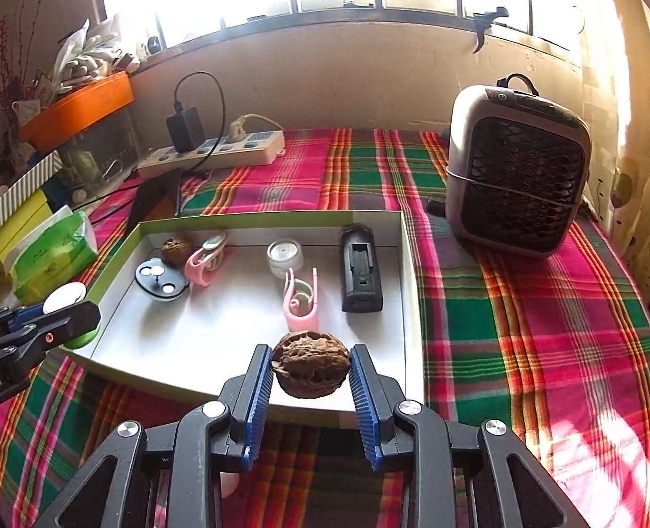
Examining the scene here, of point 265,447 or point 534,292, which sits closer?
point 265,447

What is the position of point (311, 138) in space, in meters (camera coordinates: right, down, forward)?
(-0.020, -0.204, 0.439)

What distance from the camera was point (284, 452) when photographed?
0.129 metres

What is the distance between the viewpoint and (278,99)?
0.466 m

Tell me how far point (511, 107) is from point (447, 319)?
0.153 metres

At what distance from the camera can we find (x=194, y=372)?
16.5 centimetres

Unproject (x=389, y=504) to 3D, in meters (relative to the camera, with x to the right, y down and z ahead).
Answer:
(0.034, 0.117, 0.104)

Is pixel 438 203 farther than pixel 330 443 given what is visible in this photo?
Yes

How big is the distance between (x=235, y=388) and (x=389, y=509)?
0.336 ft

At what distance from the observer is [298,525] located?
0.099m

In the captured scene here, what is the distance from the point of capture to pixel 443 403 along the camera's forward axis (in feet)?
0.461

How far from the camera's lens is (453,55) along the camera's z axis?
1.175 ft

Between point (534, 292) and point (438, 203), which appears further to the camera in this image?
point (438, 203)

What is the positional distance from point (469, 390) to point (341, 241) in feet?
0.443

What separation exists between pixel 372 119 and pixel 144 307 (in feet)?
1.511

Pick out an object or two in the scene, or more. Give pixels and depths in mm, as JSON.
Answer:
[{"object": "grey heater", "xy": [515, 171], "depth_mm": 168}, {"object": "brown walnut", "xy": [311, 370], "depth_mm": 103}]

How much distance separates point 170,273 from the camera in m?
0.215

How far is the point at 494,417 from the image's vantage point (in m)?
0.129
